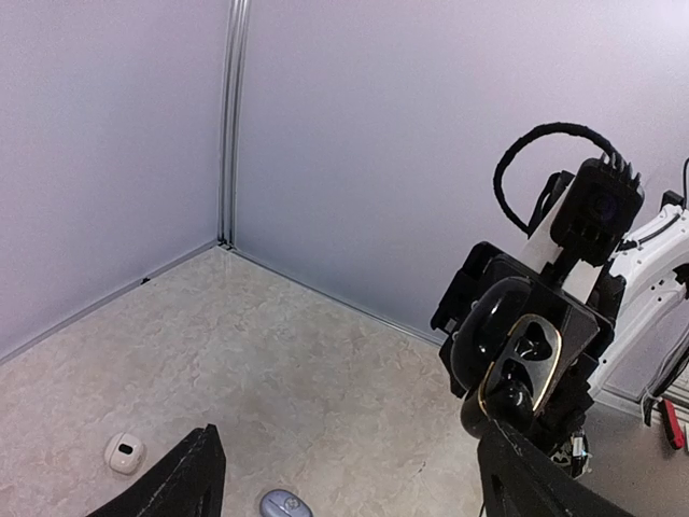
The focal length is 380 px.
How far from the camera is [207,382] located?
520mm

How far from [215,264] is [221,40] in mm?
481

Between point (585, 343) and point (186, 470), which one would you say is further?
point (585, 343)

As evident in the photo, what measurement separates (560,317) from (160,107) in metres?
0.716

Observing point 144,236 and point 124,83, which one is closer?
point 124,83

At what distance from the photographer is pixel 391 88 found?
0.610 metres

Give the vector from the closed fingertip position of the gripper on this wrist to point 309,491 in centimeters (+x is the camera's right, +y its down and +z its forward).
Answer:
(-4.5, 23.0, 30.5)

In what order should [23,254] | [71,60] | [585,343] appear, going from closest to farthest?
[585,343] → [71,60] → [23,254]

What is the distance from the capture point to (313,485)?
16.08 inches

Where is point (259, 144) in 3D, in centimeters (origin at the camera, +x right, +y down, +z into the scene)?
(-18.5, -24.7, 78.6)

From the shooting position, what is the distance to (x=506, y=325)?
123 millimetres

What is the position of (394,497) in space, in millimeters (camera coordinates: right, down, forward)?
(60, 294, 405)

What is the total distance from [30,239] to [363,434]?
60.3 centimetres

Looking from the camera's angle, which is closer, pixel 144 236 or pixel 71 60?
pixel 71 60

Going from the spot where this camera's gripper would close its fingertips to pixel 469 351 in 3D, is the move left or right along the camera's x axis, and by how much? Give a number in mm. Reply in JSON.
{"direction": "right", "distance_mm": 38}

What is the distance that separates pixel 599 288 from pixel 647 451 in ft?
1.668

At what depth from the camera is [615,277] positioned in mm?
289

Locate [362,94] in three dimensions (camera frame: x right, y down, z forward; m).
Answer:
(0.030, -0.294, 0.638)

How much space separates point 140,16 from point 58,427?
0.655m

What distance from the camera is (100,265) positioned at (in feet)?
2.043

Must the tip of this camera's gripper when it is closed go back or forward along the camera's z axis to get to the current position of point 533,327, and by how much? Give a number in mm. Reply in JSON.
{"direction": "forward", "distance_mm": 42}

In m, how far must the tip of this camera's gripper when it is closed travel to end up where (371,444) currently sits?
0.429

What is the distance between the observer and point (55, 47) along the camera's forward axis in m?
0.388

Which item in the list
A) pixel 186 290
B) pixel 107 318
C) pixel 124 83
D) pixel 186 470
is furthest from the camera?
pixel 186 290

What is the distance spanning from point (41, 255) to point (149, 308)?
22.4 cm

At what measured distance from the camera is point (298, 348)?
617mm

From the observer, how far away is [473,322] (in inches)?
4.63
